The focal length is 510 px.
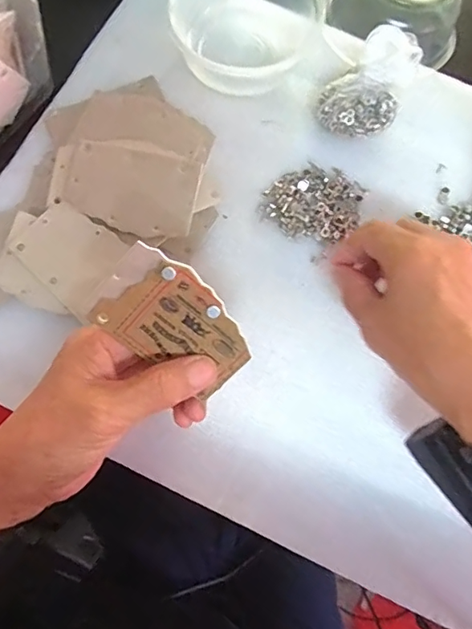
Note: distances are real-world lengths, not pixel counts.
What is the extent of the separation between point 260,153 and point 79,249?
15.4cm

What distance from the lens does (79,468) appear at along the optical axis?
0.258m

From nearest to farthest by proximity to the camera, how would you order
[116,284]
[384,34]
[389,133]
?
[116,284]
[384,34]
[389,133]

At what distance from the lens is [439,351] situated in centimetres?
24.3

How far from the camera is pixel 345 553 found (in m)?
0.313

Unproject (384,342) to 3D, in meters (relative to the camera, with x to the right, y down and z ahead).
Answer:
(0.078, 0.015, 0.268)

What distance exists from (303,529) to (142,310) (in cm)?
17.2

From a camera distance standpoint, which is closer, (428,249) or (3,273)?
(428,249)

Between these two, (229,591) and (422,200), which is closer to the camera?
(422,200)

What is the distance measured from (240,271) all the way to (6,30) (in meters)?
0.218

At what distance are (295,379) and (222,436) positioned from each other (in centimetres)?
6.0

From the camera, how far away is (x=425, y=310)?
24.8 centimetres

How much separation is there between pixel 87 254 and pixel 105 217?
0.091 feet

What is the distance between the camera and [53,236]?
1.091 feet

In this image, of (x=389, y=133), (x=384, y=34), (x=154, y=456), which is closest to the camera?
(x=154, y=456)

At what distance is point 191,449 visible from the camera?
0.324 metres

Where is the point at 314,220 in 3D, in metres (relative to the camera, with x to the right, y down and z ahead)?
(0.056, -0.067, 0.361)

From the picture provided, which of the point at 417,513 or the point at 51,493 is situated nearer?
the point at 51,493

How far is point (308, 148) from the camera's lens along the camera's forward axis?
0.388 metres

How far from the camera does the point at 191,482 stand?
320mm

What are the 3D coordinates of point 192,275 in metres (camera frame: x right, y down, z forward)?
(-0.022, -0.020, 0.254)

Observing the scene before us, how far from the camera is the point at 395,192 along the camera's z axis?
1.241ft

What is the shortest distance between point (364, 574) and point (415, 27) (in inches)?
15.40
